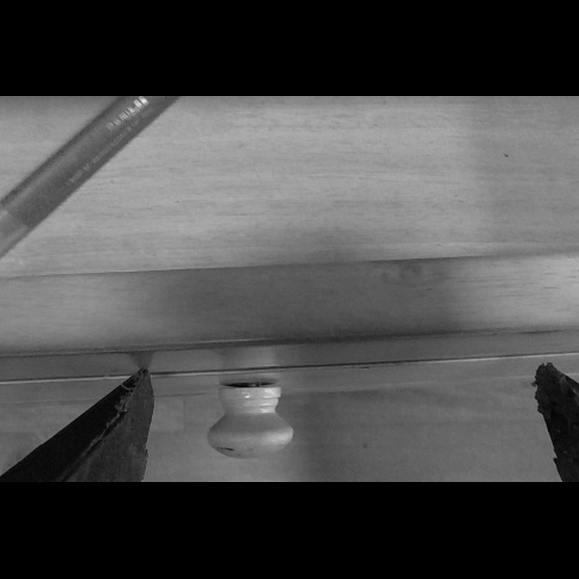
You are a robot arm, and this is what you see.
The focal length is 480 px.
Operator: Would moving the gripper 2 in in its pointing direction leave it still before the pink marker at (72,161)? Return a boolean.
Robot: true
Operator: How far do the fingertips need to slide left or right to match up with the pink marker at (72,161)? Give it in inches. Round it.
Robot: left 4
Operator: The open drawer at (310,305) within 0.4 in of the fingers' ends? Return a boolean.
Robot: false
